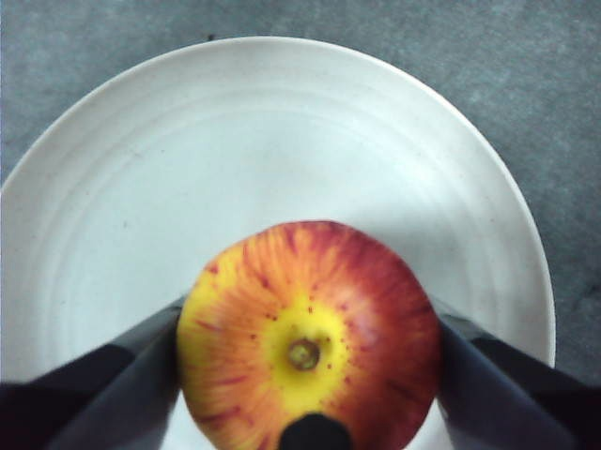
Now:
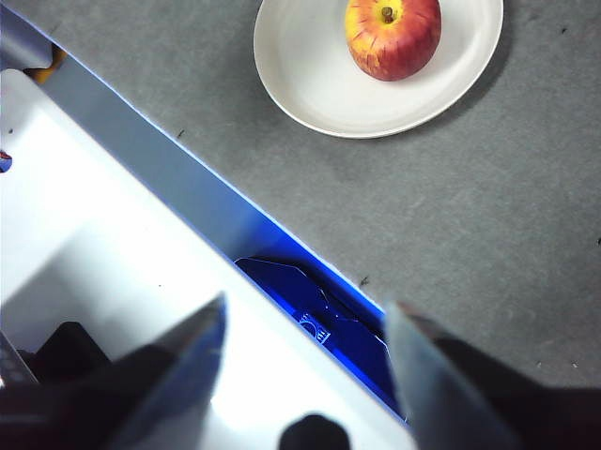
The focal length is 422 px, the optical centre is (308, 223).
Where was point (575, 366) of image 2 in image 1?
out of view
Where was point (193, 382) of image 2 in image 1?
on the gripper
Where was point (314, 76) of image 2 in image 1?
hidden
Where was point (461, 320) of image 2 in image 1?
out of view
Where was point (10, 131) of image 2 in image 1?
out of view
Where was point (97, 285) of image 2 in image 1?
out of view
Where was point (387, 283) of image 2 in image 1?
out of view
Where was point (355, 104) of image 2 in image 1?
out of view
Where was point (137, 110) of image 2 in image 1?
out of view
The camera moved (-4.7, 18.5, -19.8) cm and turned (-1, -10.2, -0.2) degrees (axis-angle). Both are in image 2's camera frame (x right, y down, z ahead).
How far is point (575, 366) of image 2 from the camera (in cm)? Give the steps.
Match in image 1: out of view, so can't triangulate
Estimated depth ≈ 27.4 cm
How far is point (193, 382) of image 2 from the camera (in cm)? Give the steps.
Match in image 1: it moves with the camera, so can't triangulate
Estimated depth ≈ 10.1 cm
